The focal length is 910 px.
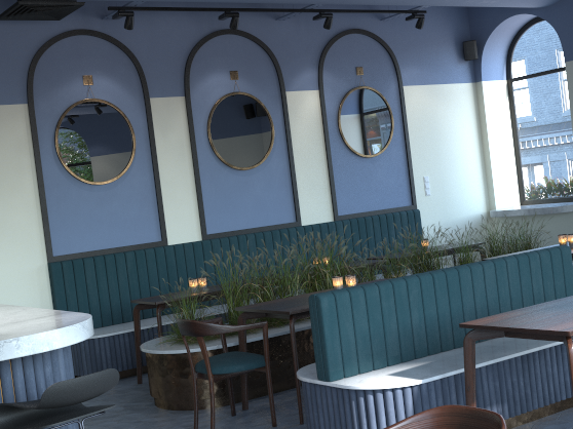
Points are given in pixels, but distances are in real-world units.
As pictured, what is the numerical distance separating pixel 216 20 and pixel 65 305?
11.4ft

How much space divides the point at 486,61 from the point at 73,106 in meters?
5.74

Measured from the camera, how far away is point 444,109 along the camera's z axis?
38.5 feet

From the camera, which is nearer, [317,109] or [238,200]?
[238,200]

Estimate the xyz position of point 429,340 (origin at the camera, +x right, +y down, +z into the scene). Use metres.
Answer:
(0.87, 0.77, 5.60)

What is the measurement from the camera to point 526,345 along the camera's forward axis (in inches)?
220

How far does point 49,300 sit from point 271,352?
266cm

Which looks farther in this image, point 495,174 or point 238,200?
point 495,174

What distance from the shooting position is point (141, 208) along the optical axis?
921 centimetres

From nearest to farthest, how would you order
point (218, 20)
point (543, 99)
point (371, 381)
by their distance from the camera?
point (371, 381)
point (218, 20)
point (543, 99)

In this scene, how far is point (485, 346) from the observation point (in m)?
5.71

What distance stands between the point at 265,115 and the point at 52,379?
6.49m

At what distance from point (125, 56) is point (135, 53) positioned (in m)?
0.11

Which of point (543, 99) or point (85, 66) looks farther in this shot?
point (543, 99)

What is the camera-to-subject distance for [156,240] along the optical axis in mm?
9292

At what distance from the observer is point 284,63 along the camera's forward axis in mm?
10336

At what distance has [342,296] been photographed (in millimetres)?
5227

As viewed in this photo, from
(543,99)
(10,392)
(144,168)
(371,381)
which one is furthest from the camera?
(543,99)

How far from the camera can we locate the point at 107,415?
22.9 feet

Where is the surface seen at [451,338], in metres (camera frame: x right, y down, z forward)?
(1.02, 0.77, 5.70)

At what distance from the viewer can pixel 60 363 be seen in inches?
159

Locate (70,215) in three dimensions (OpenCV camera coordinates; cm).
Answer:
(-210, 0, 877)

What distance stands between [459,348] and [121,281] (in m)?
4.22
